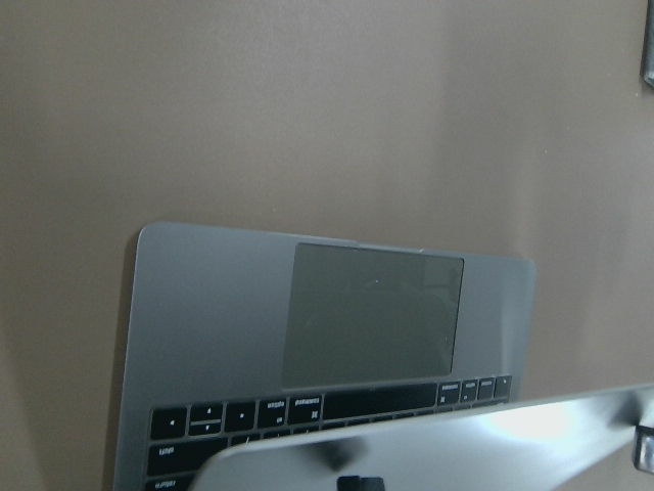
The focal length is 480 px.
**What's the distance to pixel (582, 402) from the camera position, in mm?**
~248 mm.

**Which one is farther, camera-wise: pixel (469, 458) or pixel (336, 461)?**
Pixel (469, 458).

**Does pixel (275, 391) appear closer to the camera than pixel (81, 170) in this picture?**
No.

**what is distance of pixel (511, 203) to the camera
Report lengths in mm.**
~375 mm.

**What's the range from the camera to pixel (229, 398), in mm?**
~260 mm.

